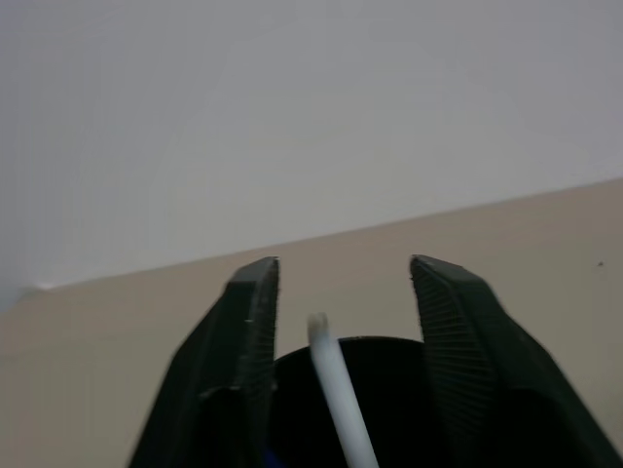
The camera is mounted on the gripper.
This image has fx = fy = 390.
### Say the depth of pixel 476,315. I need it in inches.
2.6 in.

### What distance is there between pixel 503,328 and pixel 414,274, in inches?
1.4 in.

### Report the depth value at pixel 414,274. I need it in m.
0.100 m.

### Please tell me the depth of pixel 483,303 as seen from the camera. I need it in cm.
6.9 cm.

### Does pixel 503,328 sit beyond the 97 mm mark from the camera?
No.

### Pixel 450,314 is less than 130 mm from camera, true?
Yes.

